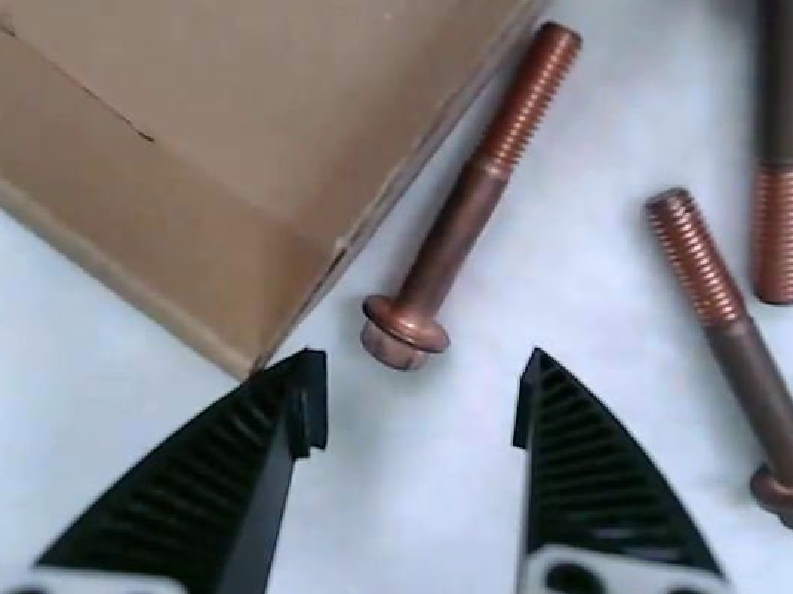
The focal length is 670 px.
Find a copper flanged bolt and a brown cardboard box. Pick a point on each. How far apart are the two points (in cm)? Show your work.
Copper flanged bolt: at (403, 332), depth ≈ 14.2 cm
Brown cardboard box: at (202, 102), depth ≈ 15.1 cm
Difference across the image ≈ 6.8 cm
Depth difference = 15.1 − 14.2 = 0.9 cm
Total distance = √(difference across the image² + depth difference²) = √(6.8² + 0.9²) = 6.9 cm
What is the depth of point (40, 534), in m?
0.201
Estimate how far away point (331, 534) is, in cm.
17.9
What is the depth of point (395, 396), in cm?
16.4
